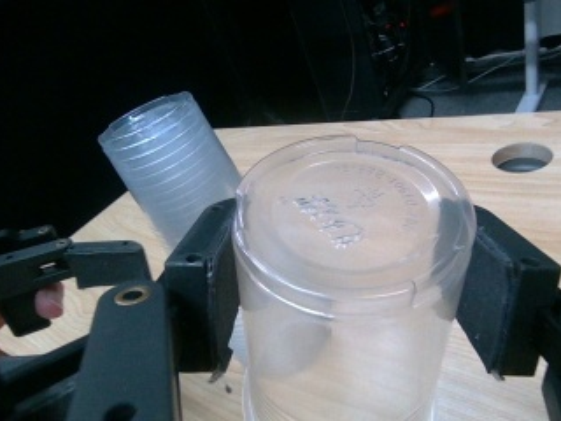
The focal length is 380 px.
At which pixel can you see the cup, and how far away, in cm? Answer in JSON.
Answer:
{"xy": [346, 218], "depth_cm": 8.2}

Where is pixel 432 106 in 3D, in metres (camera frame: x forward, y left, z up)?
(1.741, -0.712, 0.489)

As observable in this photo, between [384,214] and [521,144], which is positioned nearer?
[384,214]

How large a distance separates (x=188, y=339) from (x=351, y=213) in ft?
0.14

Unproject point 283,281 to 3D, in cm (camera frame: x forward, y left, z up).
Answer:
(7.2, -0.1, -1.3)

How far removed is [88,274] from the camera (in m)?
0.21

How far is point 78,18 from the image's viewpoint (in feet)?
3.50

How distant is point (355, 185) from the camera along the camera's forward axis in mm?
89

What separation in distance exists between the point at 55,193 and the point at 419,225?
1.19 metres

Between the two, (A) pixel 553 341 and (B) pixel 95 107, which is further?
(B) pixel 95 107

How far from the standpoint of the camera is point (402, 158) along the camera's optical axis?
0.09m

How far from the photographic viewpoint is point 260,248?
0.08 m

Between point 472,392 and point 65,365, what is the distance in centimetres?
21.3

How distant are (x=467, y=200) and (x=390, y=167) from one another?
0.064 feet

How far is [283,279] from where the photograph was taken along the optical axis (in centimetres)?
7.2

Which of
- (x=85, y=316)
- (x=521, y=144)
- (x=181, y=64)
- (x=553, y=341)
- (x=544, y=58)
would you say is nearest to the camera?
(x=553, y=341)

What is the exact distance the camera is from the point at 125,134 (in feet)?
0.60

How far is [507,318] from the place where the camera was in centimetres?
7.0
